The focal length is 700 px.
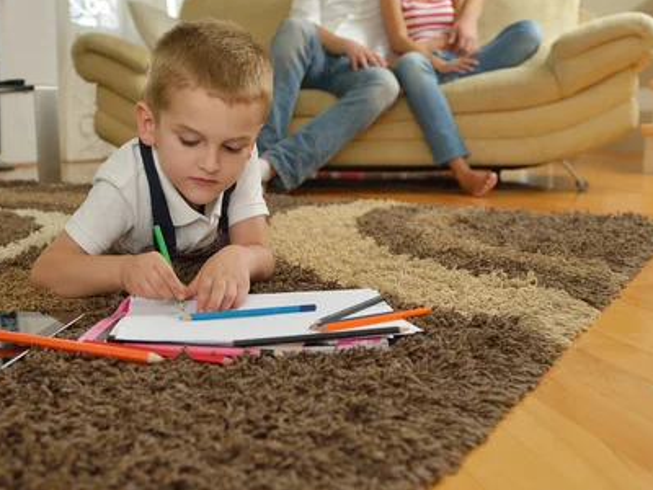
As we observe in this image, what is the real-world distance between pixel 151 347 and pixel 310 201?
4.13 feet

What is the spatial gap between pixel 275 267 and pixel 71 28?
3326 millimetres

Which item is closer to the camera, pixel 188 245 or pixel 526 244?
pixel 188 245

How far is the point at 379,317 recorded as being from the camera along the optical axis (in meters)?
0.73

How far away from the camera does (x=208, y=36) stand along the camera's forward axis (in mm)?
886

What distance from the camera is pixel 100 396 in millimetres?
573

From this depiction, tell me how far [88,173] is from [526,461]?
10.0 ft

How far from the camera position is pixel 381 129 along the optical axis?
7.98ft

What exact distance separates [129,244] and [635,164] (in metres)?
3.18

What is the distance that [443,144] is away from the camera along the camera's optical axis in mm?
2285

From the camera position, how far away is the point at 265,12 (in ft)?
9.55

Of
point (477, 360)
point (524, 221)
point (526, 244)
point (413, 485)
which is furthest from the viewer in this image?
point (524, 221)

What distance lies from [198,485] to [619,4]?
14.0 ft

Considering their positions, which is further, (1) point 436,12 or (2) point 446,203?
(1) point 436,12

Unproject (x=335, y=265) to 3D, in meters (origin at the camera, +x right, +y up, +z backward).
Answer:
(0.01, -0.03, -1.12)

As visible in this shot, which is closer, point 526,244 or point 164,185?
point 164,185

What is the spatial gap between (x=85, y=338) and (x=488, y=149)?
193 centimetres

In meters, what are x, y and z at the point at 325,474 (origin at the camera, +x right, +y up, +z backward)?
(0.00, -0.15, -0.47)

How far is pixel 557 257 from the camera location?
120 cm

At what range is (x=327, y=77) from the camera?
245 cm

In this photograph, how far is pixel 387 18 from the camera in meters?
2.47

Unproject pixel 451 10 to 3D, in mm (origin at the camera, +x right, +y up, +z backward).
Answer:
(453, 854, -2555)

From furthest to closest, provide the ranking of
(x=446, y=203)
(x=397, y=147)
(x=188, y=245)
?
(x=397, y=147), (x=446, y=203), (x=188, y=245)
